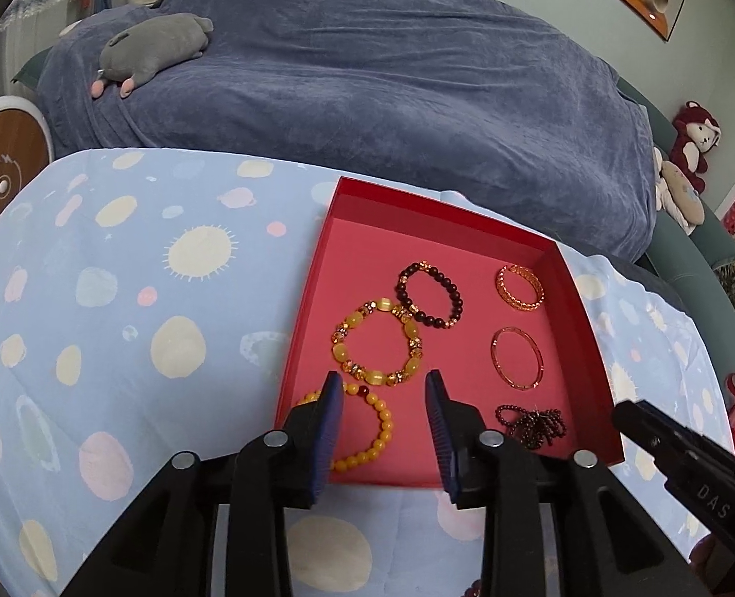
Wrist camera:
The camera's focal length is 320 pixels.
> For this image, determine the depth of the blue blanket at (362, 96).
around 70.3 cm
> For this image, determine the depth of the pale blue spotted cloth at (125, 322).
around 19.3 cm
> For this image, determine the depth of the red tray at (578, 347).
around 24.2 cm
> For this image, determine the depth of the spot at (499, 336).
around 26.6 cm
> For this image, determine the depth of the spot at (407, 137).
around 70.9 cm
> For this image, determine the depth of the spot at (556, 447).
around 20.7 cm
